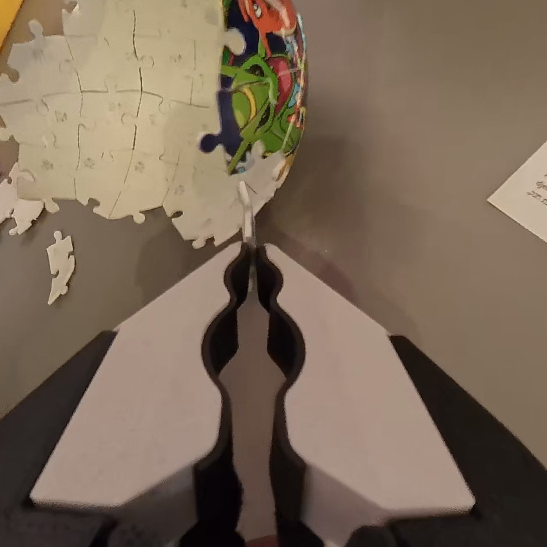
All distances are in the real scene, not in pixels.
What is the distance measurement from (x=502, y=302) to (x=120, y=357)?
4.61 inches

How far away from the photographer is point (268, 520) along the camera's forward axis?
0.170 meters

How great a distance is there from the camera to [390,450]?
72 mm

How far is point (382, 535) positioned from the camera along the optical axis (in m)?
0.059

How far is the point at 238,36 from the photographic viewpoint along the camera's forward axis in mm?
120

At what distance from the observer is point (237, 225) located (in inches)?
6.84

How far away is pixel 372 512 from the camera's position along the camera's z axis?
0.063 m

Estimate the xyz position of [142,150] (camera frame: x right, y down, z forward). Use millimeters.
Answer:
(-62, -57, 214)

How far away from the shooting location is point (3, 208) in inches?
13.20

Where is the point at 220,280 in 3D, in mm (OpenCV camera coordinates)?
(-13, 2, 111)

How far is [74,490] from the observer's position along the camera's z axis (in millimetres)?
63

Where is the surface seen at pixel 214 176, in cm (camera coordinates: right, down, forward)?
(-2.6, -4.1, 19.5)

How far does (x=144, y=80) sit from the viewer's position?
209mm
